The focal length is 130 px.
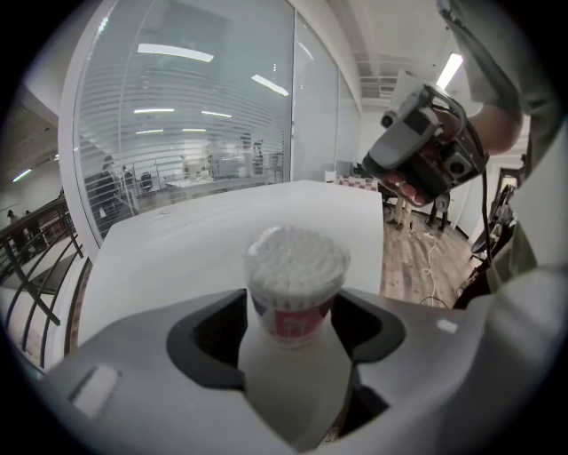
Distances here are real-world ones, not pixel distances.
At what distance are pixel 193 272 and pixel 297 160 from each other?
3.277ft

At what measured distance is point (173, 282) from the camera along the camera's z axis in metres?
0.123

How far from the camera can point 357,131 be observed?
2401 millimetres

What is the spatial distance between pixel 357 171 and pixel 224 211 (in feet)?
9.803

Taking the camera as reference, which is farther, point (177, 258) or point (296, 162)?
point (296, 162)

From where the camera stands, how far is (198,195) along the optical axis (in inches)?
19.06

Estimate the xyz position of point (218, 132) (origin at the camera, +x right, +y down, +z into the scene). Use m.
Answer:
(-0.284, -0.399, 0.471)

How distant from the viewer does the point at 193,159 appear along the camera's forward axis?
1.413ft

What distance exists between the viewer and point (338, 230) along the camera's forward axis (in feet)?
0.870

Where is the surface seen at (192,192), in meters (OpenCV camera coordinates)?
(-0.369, -0.133, 0.462)

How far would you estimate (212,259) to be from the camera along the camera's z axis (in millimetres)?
168

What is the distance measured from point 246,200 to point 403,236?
241.3cm

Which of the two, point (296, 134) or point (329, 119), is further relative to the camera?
point (329, 119)

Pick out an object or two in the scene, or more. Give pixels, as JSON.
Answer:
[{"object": "container", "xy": [296, 277]}]

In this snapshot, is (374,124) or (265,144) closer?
(265,144)

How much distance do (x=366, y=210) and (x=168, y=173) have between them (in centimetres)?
70.7

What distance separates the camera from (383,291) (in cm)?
90.3

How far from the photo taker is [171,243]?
0.624ft
